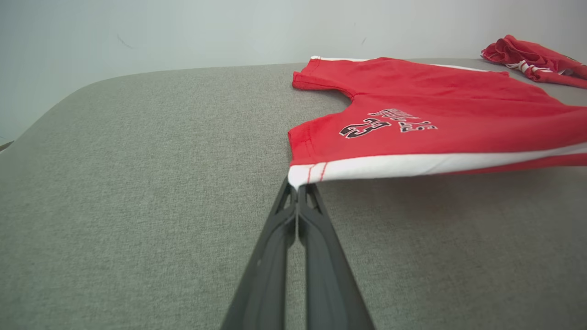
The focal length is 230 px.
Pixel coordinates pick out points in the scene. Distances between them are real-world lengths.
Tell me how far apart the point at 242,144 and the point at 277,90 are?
4.57 inches

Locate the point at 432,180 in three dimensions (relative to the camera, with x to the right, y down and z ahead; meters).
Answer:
(0.126, 0.020, 0.198)

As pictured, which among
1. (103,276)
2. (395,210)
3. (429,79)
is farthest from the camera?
(429,79)

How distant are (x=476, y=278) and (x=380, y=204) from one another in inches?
3.06

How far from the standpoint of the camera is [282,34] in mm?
526

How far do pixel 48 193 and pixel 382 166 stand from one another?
0.873ft

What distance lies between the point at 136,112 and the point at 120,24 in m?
0.338

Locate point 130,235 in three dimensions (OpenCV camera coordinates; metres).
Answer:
(-0.116, 0.056, 0.157)

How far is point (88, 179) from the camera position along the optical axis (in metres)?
0.191

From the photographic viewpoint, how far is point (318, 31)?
53.8 centimetres

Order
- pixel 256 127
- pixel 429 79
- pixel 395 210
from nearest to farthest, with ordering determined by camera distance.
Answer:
1. pixel 395 210
2. pixel 256 127
3. pixel 429 79

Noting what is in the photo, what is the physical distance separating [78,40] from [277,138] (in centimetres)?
54.7

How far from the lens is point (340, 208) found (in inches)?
6.92

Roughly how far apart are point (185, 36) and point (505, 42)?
0.672m

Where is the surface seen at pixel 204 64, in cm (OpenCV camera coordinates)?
(-20.9, -22.5, 53.4)

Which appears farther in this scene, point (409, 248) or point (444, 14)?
point (444, 14)

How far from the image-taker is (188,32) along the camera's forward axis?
0.487 metres

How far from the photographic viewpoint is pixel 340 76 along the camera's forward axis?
0.317m

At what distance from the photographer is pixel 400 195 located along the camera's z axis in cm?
18.6

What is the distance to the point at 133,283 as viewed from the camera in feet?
0.447

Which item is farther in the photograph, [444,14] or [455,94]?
[444,14]

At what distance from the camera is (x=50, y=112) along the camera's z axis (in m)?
0.295

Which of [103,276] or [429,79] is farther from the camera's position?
[429,79]
